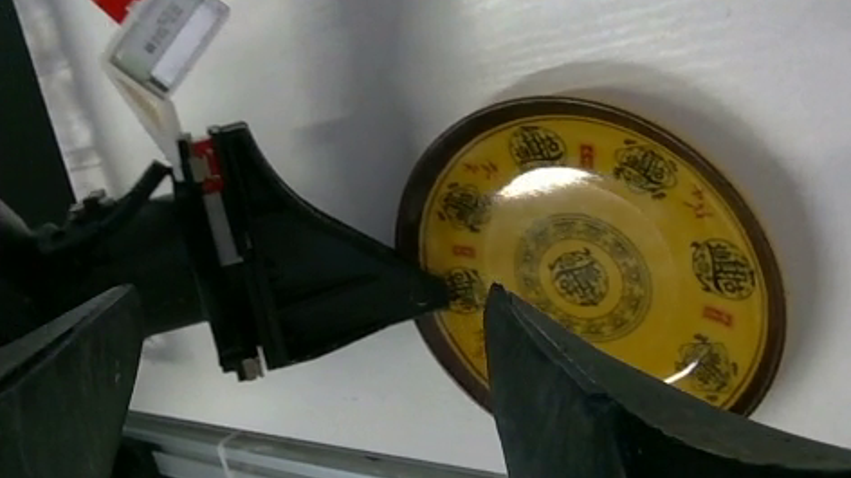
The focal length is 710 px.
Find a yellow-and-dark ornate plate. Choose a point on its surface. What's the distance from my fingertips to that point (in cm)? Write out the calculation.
Where the fingertips would meet: pixel (309, 302), depth ≈ 14.9 cm
Yellow-and-dark ornate plate: pixel (567, 201), depth ≈ 27.3 cm
Forward = object depth - fingertip depth = 27.3 - 14.9 = 12.4 cm
Right of the fingertips ≈ 9.5 cm
Down from the fingertips ≈ -2.4 cm
Distance = √(forward² + right² + down²) = √(12.4² + 9.5² + (-2.4)²) = 15.8 cm
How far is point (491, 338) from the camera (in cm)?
14.1
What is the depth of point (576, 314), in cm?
28.5
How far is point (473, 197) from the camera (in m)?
0.297
